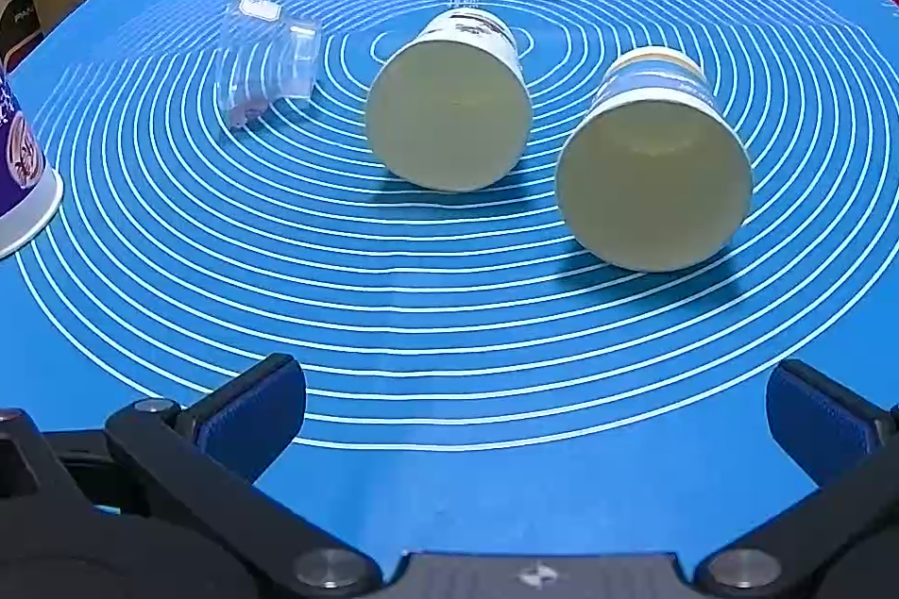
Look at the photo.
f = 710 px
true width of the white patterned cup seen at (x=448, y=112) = 7 cm
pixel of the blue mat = (x=446, y=334)
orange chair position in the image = not in the image
